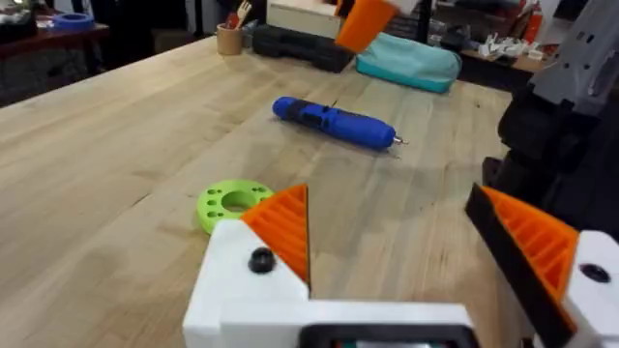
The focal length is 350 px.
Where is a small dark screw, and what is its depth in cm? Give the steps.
Pixel: (592, 270)
Edge pixels: (579, 267), (609, 277)
Apparent size = sqrt((609 - 579)^2 + (277 - 267)^2) = 32 px
Physical size ≈ 1.2 cm
Depth = focal length * physical size / apparent size = 350 * 1.2 / 32 = 13.1 cm
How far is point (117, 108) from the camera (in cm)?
56.2
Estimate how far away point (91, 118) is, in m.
0.531
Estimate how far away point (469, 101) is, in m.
0.782
